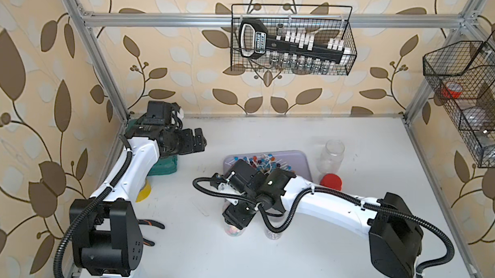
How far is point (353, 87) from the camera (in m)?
1.156
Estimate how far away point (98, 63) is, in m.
1.045
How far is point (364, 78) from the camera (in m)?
1.122
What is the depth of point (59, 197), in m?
0.863
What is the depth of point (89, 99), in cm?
103.3
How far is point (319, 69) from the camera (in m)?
0.901
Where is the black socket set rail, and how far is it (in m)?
(254, 41), 0.876 m
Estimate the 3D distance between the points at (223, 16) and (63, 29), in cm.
47.5
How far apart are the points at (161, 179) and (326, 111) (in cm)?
71.0
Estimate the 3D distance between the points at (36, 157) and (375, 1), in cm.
104.8
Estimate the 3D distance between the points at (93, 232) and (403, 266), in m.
0.513
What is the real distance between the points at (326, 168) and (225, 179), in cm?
50.8
